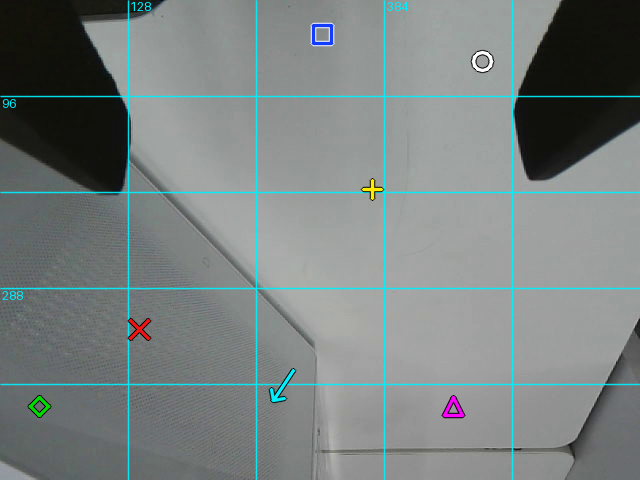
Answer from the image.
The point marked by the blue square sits 366 mm from the camera.
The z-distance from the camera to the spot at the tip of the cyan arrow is 479 mm.
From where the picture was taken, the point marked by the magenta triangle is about 663 mm away.
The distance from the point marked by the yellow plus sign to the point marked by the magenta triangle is 324 mm.
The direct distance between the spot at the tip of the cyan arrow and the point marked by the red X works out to 151 mm.
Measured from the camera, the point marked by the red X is 370 mm away.
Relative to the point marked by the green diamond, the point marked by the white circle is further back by 86 mm.
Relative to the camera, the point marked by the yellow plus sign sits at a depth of 450 mm.
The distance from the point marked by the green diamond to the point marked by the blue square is 254 mm.
